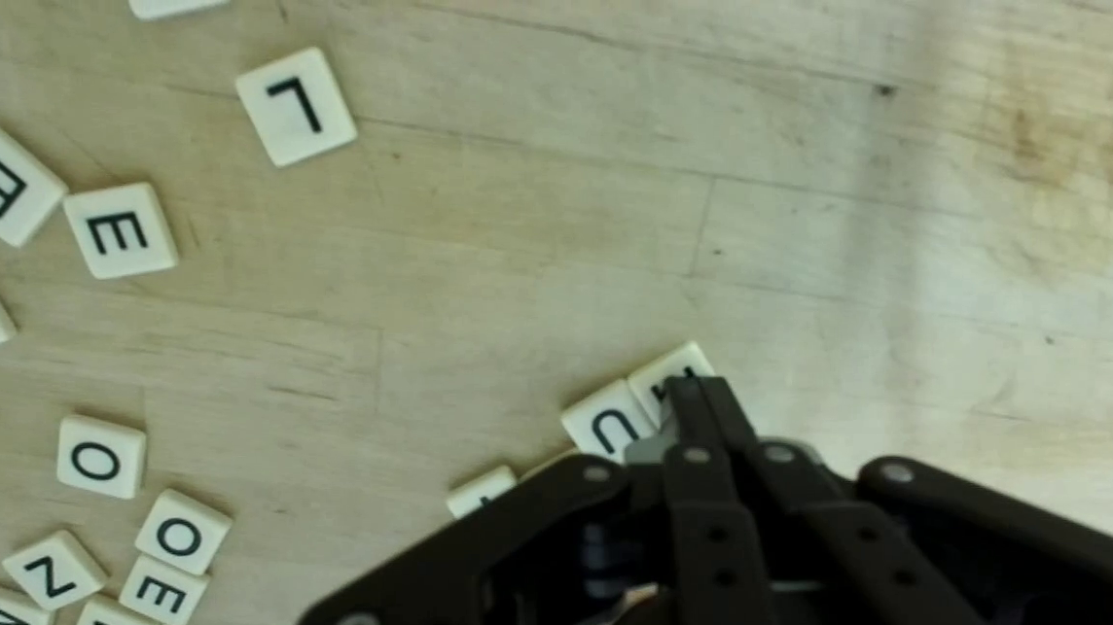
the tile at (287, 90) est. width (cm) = 1.9
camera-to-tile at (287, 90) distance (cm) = 14.5
